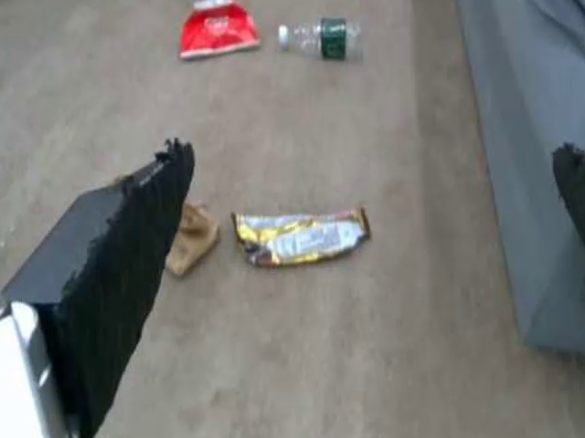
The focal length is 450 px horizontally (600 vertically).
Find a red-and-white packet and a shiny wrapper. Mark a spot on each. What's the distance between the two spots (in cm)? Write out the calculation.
Red-and-white packet: at (218, 28), depth ≈ 94.6 cm
Shiny wrapper: at (294, 238), depth ≈ 64.8 cm
Gap across the image ≈ 35.4 cm
Depth gap = 94.6 - 64.8 = 29.8 cm
Distance = √(gap across the image² + depth gap²) = √(35.4² + 29.8²) = 46.3 cm
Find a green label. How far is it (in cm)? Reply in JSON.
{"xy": [331, 26], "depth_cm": 94.5}
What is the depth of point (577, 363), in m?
0.579
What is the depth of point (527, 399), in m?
0.545
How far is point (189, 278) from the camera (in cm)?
60.5
